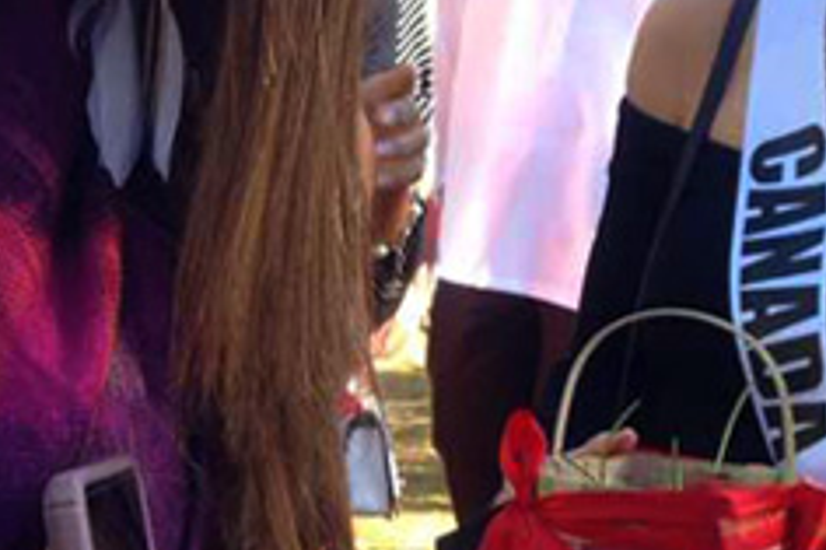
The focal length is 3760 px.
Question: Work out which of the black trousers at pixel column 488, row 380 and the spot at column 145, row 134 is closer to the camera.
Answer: the spot at column 145, row 134

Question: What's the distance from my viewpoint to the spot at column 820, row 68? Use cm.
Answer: around 180.6 centimetres

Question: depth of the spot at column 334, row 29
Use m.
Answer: around 1.332 metres

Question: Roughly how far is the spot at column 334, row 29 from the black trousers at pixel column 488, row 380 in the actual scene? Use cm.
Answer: around 219.6 centimetres

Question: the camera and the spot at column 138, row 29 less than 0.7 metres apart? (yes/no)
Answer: no

